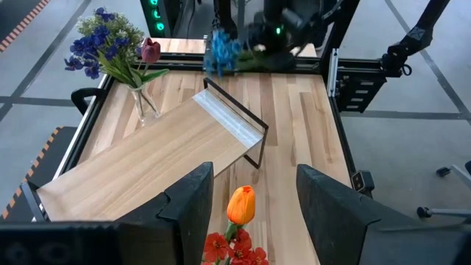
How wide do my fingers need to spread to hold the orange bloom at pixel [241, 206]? roughly 1.2 inches
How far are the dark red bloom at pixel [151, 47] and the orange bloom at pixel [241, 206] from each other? I get 13.1 inches.
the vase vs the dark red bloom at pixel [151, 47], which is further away My answer is the vase.
